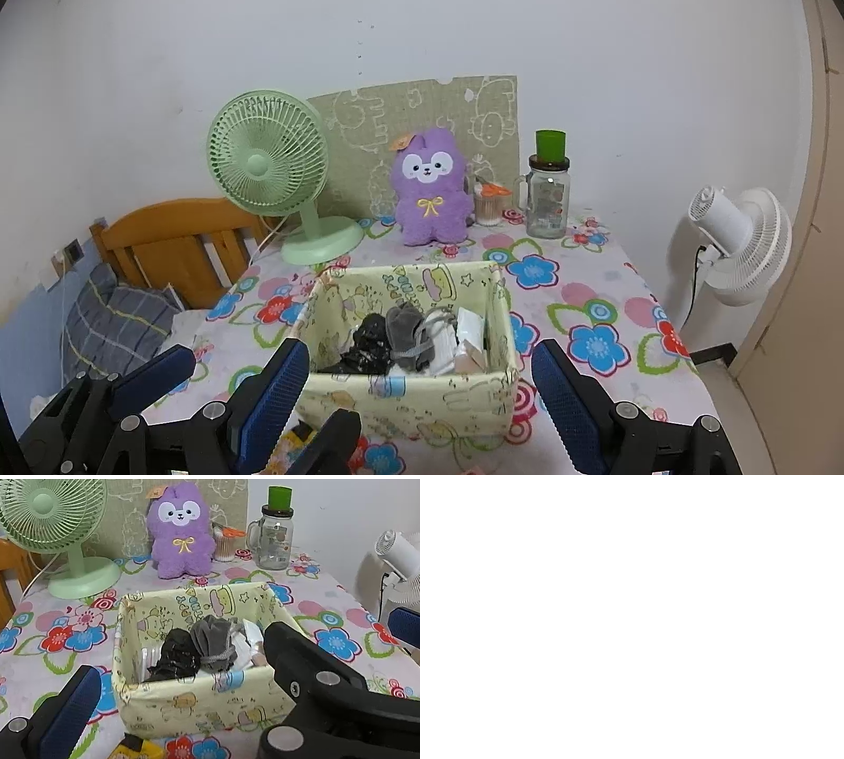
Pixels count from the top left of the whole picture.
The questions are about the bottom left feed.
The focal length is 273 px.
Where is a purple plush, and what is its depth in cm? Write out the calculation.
Pixel: (181, 532)
Opposite edges: (151, 534), (209, 526)
Size in the image = √((209 - 151)² + (534 - 526)²) = 59 px
True size ≈ 12.7 cm
Distance from the camera = focal length × true size / size in the image = 273 × 12.7 / 59 = 58.8 cm
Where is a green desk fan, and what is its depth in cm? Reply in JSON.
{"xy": [53, 505], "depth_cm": 37.1}
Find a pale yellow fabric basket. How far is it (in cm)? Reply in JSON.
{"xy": [203, 699], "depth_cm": 22.8}
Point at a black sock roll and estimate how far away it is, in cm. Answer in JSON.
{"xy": [176, 653], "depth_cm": 29.6}
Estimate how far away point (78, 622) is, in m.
0.440
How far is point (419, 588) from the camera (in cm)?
61.6
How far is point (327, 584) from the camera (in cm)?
55.7
